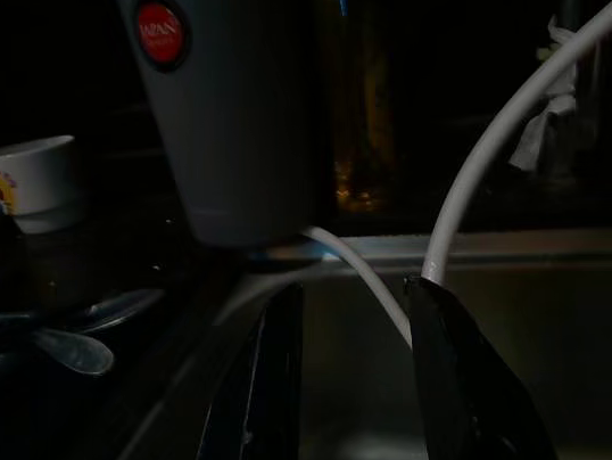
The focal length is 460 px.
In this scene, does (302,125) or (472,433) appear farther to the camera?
(302,125)

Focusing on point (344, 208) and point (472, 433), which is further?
point (344, 208)

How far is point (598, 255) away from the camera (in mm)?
316

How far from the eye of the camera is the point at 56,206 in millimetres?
458

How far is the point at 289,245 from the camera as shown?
37.5 centimetres

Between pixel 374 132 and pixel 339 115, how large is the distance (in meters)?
0.036

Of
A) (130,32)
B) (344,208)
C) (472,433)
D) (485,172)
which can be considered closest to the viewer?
(472,433)

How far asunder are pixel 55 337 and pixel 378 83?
0.979ft

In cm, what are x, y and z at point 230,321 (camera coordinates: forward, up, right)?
(35.1, -7.0, -5.8)

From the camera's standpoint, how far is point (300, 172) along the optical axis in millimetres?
361

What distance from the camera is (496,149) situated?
0.241 metres

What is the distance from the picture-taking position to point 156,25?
29.6 cm

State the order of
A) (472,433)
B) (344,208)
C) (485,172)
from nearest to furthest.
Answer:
(472,433)
(485,172)
(344,208)

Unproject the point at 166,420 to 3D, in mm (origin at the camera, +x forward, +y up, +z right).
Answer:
(269, -111, -81)

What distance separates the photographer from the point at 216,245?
35.4 cm

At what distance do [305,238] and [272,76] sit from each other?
0.129 m

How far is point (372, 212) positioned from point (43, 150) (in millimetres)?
327

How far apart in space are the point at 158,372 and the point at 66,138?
1.043ft

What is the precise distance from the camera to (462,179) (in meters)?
0.241

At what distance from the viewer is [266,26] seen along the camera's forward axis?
0.312m

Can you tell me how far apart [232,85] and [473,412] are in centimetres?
28.6

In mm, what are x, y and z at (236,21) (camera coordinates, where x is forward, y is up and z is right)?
(301, 138, -46)

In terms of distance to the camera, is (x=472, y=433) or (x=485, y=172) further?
(x=485, y=172)
